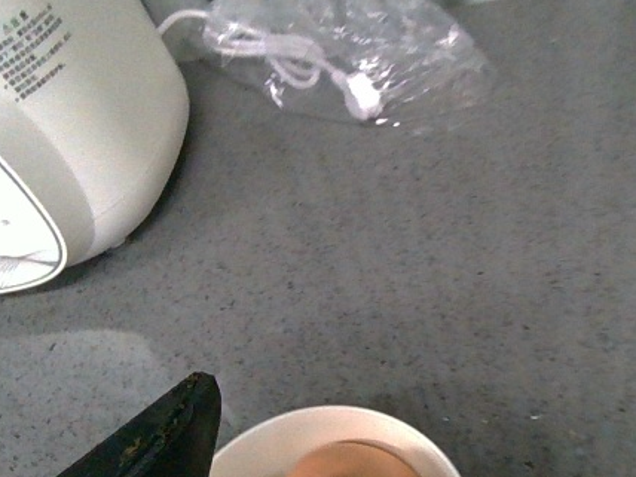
Straight-line range from the fingertips to the white kitchen appliance at (x=58, y=100): 29.2 centimetres.
